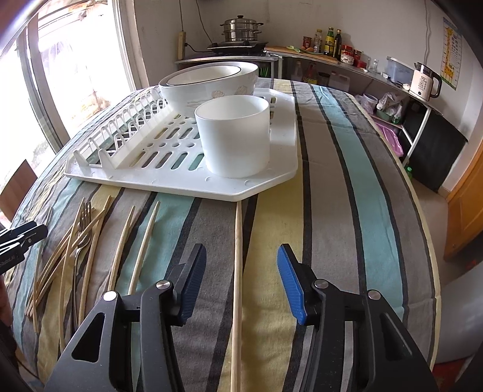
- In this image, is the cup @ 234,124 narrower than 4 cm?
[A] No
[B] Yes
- A
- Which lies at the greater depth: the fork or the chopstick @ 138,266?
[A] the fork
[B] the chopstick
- A
